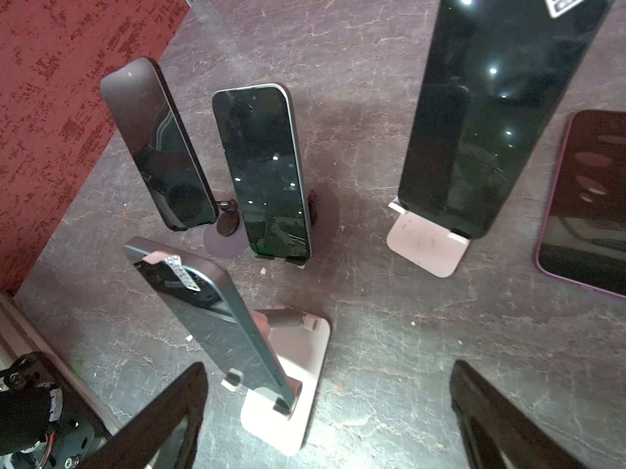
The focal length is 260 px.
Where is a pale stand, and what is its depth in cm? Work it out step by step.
Position in the image: (425, 247)
Endpoints: (394, 225), (459, 261)
Apparent size = √((459 - 394)² + (261 - 225)²) = 74 px
Real size ≈ 6.6 cm
Depth = focal length × real size / apparent size = 260 × 6.6 / 74 = 23.2 cm
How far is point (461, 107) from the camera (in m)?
0.159
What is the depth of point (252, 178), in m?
0.232
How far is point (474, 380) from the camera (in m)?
0.081
